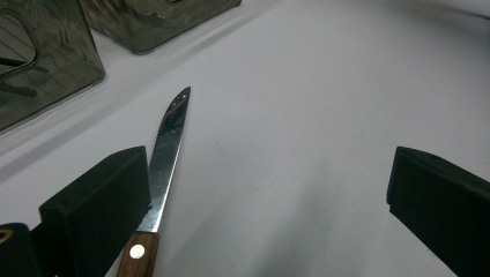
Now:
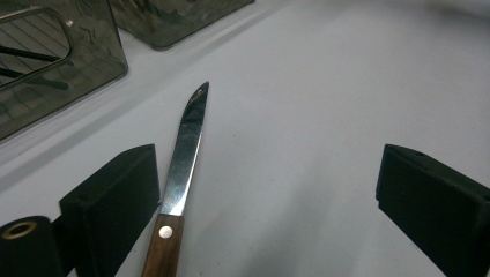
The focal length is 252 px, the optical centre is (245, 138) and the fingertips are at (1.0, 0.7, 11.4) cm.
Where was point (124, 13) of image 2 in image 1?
[101, 16]
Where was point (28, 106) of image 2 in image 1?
out of view
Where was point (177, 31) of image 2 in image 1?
[158, 35]
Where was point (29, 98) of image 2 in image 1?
out of view
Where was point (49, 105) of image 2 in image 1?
[15, 114]
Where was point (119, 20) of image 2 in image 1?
[96, 23]
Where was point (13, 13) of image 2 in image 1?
out of view
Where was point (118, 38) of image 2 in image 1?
[92, 42]
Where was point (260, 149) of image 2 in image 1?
[244, 157]
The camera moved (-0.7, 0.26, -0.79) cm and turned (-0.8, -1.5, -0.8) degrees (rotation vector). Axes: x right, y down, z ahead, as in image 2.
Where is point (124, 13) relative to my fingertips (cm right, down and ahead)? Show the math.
Match in image 1: (101, 16)
Lens distortion: small
Without the rotation = (101, 16) rotated by (0.8, 1.5, 0.8) degrees = (110, 11)
Disparity in x = 110 - 124 = -14 px
Pixels from centre = 110 - 245 = -135 px
Depth = (focal length * move right - pixels from centre * move ahead) / disparity = (252 * (-0.7) - (-135) * (-0.79)) / (-14) = (-176.4 - 106.65) / (-14) = -283.05 / (-14) = 20.2 cm
Right of the camera: about -9.8 cm
Down from the camera: about -10.2 cm
From the fingertips = (right, down, depth) - fingertips = (-9.8, -10.2, 20.2) - (1.0, 0.7, 11.4) = (-10.8, -10.9, 8.8) cm
Between the fingers? no
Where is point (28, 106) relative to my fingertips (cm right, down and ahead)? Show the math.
Match in image 1: out of view, so can't triangulate
Depth: about 14.7 cm
Right of the camera = (x - centre x) * depth / focal length = (28 - 245) * 14.7 / 252 = -12.7 cm
Down from the camera = (y - centre y) * depth / focal length = (106 - 138) * 14.7 / 252 = -1.9 cm
From the fingertips = (right, down, depth) - fingertips = (-12.7, -1.9, 14.7) - (1.0, 0.7, 11.4) = (-13.7, -2.6, 3.3) cm
Between the fingers? no
